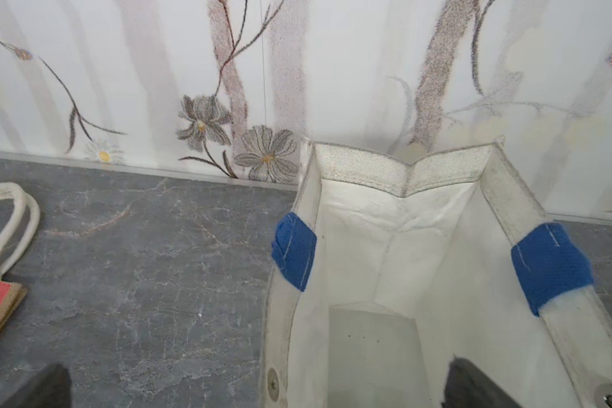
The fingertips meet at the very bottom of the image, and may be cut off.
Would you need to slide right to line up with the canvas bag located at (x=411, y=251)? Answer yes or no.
Yes.
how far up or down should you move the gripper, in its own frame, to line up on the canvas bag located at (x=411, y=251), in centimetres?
Move the gripper 11.0 cm down.
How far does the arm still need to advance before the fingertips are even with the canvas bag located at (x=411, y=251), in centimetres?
Around 19.8 cm to go.
